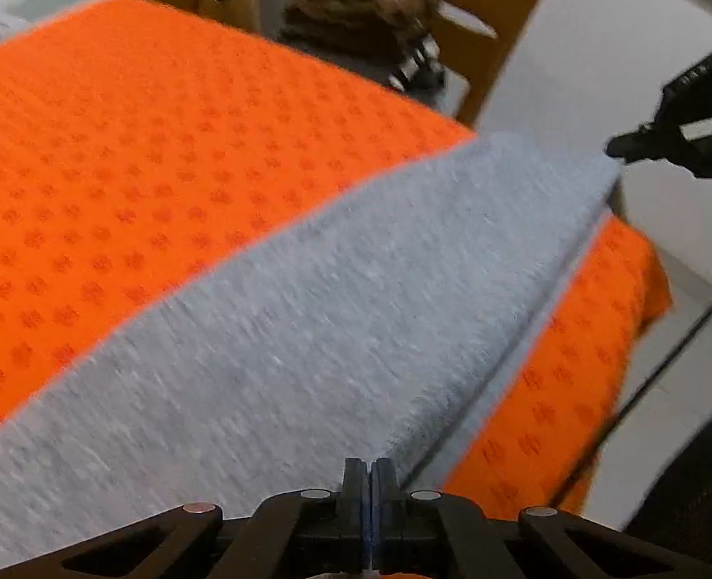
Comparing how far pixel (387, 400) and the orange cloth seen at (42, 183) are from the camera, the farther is the orange cloth seen at (42, 183).
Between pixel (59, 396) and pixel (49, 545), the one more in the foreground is pixel (49, 545).
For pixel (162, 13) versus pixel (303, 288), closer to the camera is pixel (303, 288).
